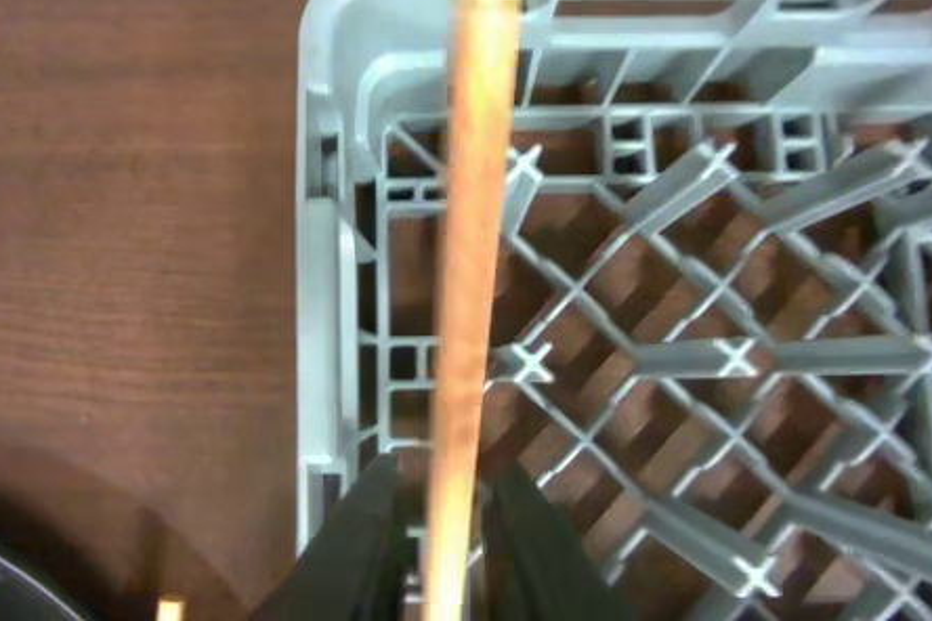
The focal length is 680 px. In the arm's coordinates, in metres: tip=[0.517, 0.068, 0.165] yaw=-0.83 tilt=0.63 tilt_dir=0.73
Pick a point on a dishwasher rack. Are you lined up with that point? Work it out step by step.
Dishwasher rack: at (326, 181)
Spot straight below the gripper: (438, 421)
Gap right in the picture ≈ -0.031 m
Gap up in the picture ≈ 0.068 m
Picture right, in the arm's axes = (cos(yaw), sin(yaw)) = (cos(-0.83), sin(-0.83)) = (0.675, -0.738)
Picture up, in the arm's axes = (-sin(yaw), cos(yaw)) = (0.738, 0.675)
Move = gap right · picture right + gap up · picture up = -0.031 · (0.675, -0.738) + 0.068 · (0.738, 0.675) = (0.029, 0.069) m
Goal = tip + move = (0.517, 0.068) + (0.029, 0.069) = (0.546, 0.137) m
Length of the move = √(0.029² + 0.069²) = 0.075 m
Lined up (within 0.02 m)? 0.075 ≥ 0.02, so no
